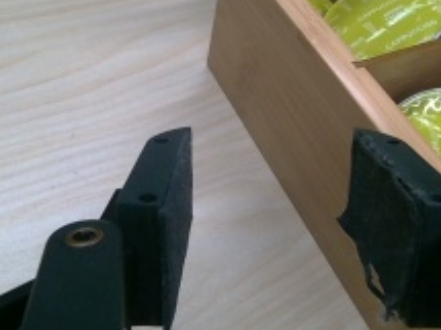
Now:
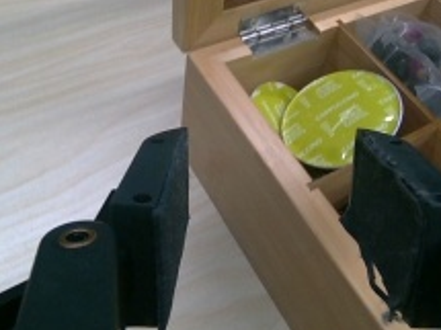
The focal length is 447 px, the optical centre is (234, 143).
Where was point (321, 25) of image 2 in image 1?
out of view
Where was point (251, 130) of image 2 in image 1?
[294, 10]
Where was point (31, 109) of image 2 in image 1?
[56, 16]
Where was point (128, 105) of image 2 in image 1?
[155, 21]
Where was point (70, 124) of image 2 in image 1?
[95, 32]
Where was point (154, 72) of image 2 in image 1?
out of view
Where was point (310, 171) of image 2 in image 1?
hidden
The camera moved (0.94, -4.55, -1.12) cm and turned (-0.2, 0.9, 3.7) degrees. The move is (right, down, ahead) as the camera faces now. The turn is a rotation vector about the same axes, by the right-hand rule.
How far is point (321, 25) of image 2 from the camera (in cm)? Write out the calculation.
Match in image 1: out of view, so can't triangulate
Estimated depth ≈ 21.7 cm
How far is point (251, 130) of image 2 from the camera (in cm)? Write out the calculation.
Match in image 1: (294, 10)
Lens distortion: small
With the camera's turn undone = (294, 10) rotated by (0.2, -0.9, -3.7) degrees = (278, 5)
Shift in y = 5 - 130 = -125 px
Pixels from centre = 5 - 143 = -138 px
Depth = (focal length · move down - pixels from centre · move ahead) / shift = (447 · (-4.55) - (-138) · (-1.12)) / (-125) = (-2033.85 - 154.56) / (-125) = -2188.41 / (-125) = 17.5 cm
